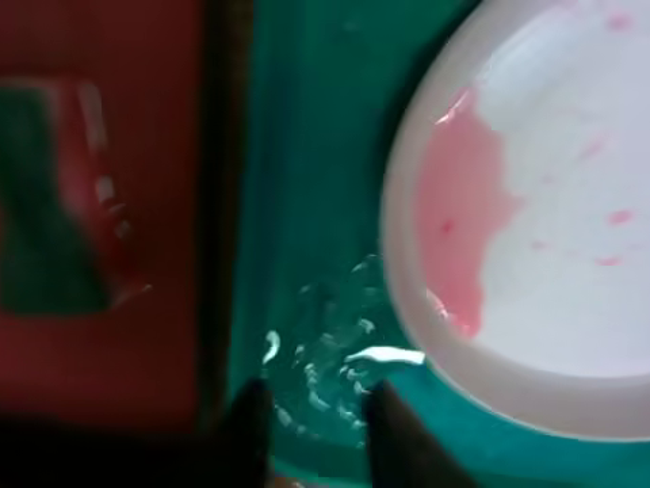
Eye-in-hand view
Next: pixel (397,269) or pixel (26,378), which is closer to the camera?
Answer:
pixel (397,269)
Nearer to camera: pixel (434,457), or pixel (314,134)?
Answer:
pixel (434,457)
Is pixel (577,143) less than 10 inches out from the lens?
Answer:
yes
